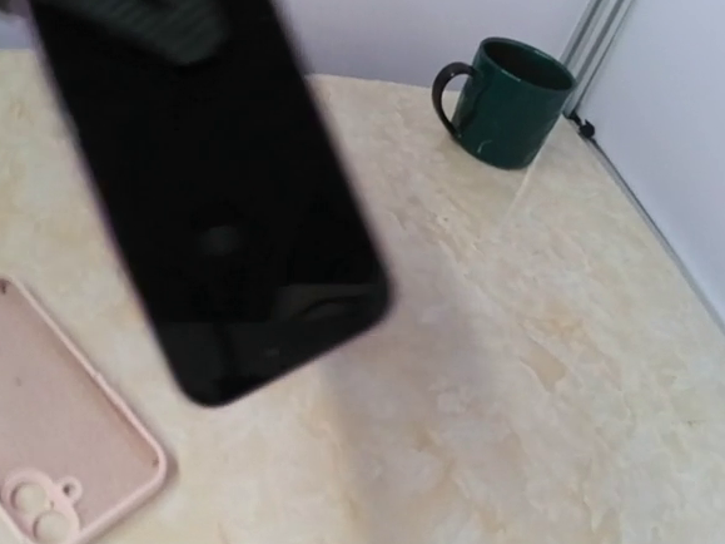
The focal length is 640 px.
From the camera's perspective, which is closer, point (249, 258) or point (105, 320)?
point (249, 258)

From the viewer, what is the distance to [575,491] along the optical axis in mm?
335

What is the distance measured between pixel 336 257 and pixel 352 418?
0.169m

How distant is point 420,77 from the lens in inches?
25.86

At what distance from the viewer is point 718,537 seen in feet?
1.105

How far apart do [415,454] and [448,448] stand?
21mm

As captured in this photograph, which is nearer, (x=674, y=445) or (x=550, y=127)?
(x=674, y=445)

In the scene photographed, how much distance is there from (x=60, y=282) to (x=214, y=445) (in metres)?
0.131

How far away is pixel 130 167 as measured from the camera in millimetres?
162

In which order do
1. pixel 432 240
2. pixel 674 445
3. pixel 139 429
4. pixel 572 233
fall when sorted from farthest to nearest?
pixel 572 233
pixel 432 240
pixel 674 445
pixel 139 429

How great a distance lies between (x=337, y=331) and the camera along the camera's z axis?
0.600 feet

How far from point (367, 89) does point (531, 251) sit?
0.225m

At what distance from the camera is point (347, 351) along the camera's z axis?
1.186 ft

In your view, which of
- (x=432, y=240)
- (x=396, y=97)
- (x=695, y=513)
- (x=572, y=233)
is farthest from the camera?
(x=396, y=97)

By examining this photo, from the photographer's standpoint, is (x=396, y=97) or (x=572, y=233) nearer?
(x=572, y=233)

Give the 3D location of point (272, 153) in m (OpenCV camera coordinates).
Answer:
(-0.025, -0.033, 0.177)

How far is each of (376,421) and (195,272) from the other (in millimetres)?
191

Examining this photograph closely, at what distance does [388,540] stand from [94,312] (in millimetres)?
194

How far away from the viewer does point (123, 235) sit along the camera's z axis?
0.527 ft

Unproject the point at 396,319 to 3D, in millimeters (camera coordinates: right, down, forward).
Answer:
(21, 29, 390)

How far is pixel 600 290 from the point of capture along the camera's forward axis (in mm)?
469

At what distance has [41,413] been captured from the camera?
11.03 inches

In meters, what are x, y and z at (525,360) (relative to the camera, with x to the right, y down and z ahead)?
(0.103, 0.055, 0.395)
